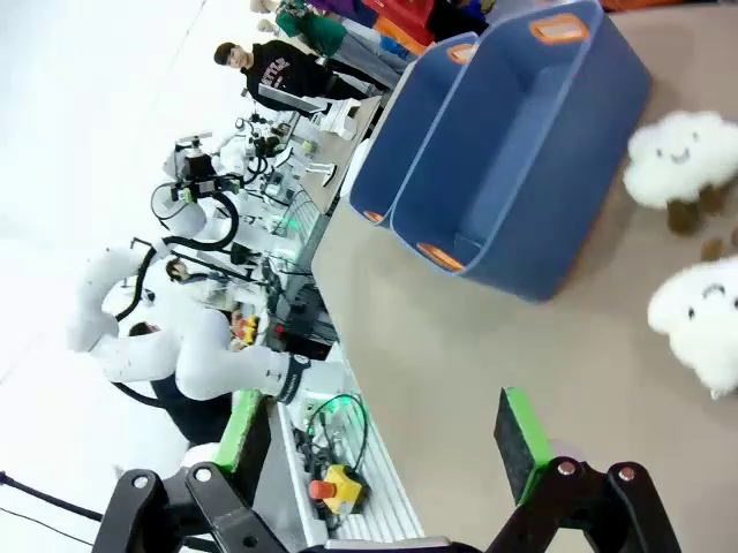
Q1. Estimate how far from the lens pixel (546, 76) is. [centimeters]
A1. 42.1 cm

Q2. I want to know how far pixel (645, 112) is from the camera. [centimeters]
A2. 28.9 cm

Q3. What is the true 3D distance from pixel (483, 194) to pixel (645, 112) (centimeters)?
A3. 21.7 cm

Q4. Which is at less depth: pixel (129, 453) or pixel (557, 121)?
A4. pixel (557, 121)

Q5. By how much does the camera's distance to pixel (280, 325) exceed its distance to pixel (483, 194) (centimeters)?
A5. 166.6 cm

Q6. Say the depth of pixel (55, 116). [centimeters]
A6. 354.8 cm

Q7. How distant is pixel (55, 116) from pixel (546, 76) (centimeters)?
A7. 521.9 cm

